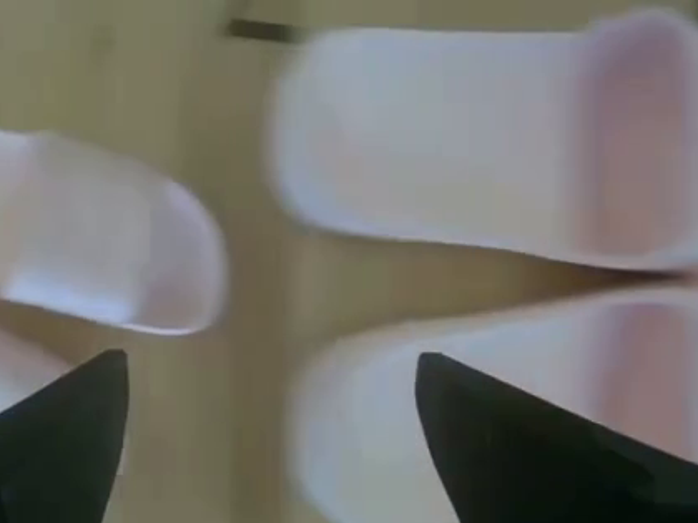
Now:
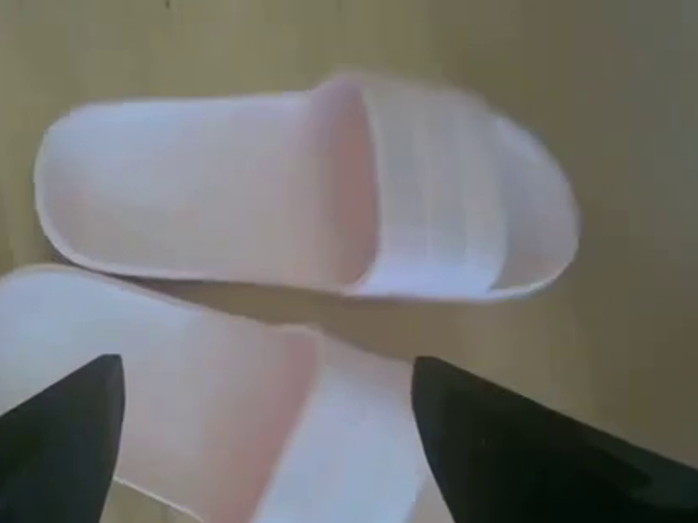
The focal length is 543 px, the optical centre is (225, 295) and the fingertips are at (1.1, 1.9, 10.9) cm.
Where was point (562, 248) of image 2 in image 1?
[202, 308]
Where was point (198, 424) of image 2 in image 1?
out of view
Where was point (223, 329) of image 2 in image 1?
out of view
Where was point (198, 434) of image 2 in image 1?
out of view
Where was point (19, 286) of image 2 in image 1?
out of view
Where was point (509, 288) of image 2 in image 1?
[154, 326]
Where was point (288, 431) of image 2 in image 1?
out of view
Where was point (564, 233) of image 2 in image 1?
[207, 295]
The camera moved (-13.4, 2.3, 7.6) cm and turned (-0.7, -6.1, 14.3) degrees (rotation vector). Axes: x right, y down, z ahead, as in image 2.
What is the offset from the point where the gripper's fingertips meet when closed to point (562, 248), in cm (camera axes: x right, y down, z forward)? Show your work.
In image 1: (202, 308)
Lens distortion: small
With the camera's turn undone = (202, 308) rotated by (0.7, 6.1, -14.3) degrees = (262, 300)
Parallax in x = 262 - 562 = -300 px
Pixels from centre = 262 - 225 = 37 px
Depth = (focal length × move right - pixels from centre × move ahead) / parallax = (543 × (-13.4) - 37 × 7.6) / (-300) = (-7276.2 - 281.2) / (-300) = -7557.4 / (-300) = 25.2 cm
Right of the camera ≈ 15.8 cm
Down from the camera ≈ -2.2 cm
Offset = (right, down, depth) - fingertips = (15.8, -2.2, 25.2) - (1.1, 1.9, 10.9) = (14.7, -4.1, 14.3) cm
Between the fingers? no
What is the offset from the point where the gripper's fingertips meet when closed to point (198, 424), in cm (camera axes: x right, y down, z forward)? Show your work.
In image 1: out of view, so can't triangulate
Depth by eye ≈ 24.0 cm
Right of the camera = (x - centre x) × depth / focal length = (198 - 225) × 24.0 / 543 = -1.2 cm
Down from the camera = (y - centre y) × depth / focal length = (424 - 295) × 24.0 / 543 = 5.7 cm
Offset = (right, down, depth) - fingertips = (-1.2, 5.7, 24.0) - (1.1, 1.9, 10.9) = (-2.3, 3.8, 13.1) cm
Between the fingers? no
